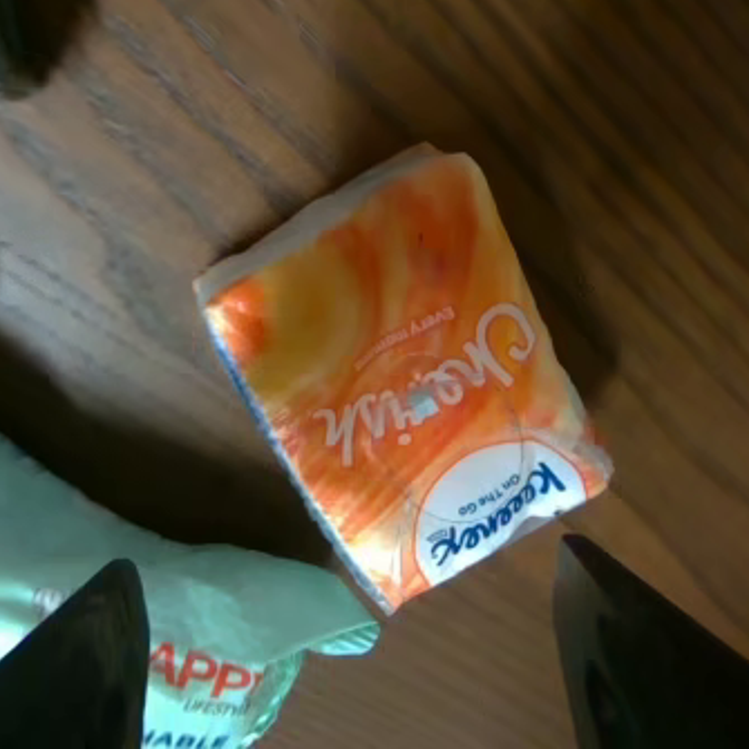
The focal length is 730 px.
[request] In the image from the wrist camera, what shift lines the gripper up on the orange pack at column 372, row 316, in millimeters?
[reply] Go 7 millimetres to the right and 24 millimetres up.
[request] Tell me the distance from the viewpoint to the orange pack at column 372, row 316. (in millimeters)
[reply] It's roughly 123 millimetres from the lens.
